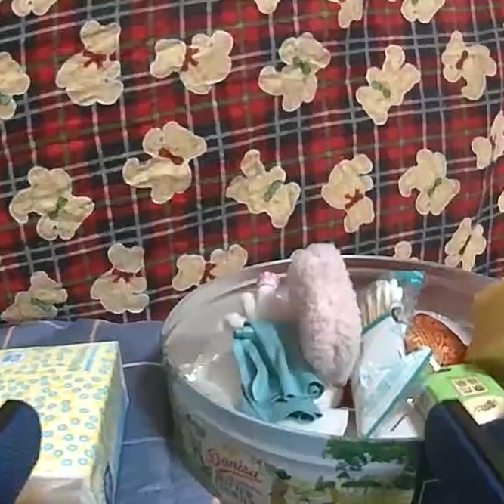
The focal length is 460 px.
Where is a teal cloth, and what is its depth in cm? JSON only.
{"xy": [279, 388], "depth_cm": 24.9}
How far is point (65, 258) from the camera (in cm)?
41.7
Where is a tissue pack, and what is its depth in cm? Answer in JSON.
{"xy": [74, 388], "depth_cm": 23.5}
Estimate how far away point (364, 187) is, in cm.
45.9
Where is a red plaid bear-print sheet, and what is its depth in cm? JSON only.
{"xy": [15, 36], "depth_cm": 33.0}
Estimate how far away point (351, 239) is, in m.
0.474
